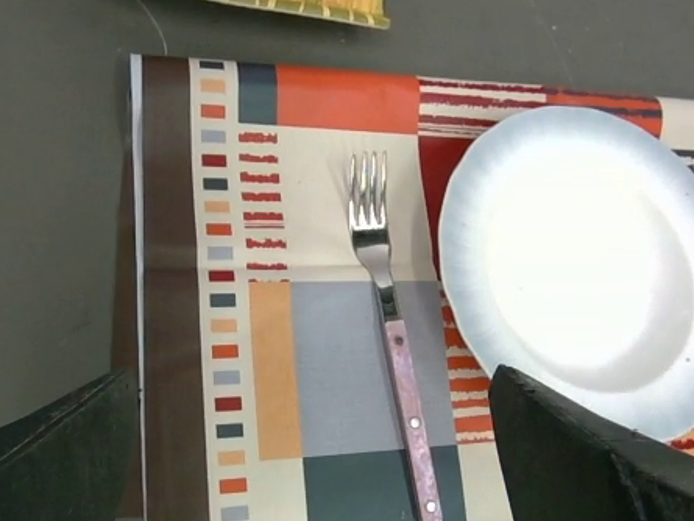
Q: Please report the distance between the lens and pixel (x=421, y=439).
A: 33cm
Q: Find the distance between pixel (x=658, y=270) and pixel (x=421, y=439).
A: 20cm
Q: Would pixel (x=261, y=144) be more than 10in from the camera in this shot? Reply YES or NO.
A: YES
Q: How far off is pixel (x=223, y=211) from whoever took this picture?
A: 35cm
